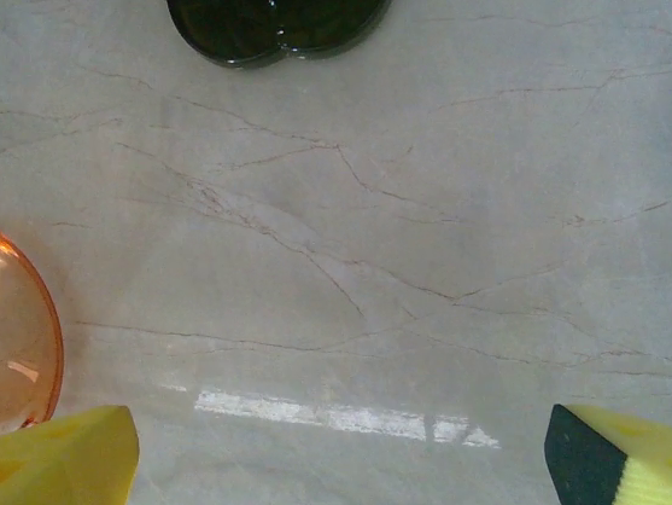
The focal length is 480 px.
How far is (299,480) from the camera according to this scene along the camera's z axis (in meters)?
0.17

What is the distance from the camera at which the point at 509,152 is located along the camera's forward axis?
0.15 meters

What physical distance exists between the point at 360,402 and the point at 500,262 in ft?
0.21

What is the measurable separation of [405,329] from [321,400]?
0.127 feet

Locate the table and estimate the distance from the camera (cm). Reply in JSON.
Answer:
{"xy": [352, 418], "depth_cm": 16.2}

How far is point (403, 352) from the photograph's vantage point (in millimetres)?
157

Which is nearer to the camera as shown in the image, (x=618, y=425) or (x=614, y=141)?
(x=618, y=425)

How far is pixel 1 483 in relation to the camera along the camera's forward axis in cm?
6.3

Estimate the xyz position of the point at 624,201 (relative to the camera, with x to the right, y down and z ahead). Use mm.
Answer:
(86, -15, 140)

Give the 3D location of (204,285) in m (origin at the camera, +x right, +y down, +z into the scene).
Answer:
(-0.047, 0.012, 0.170)

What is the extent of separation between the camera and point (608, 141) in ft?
0.46

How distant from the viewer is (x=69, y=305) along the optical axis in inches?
7.20

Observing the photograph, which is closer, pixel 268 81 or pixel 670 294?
pixel 670 294

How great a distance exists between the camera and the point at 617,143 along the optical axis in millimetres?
139

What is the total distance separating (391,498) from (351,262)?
0.266 feet

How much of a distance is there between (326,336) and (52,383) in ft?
0.37

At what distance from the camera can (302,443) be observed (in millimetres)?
166

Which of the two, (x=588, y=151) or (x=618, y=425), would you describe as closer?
(x=618, y=425)
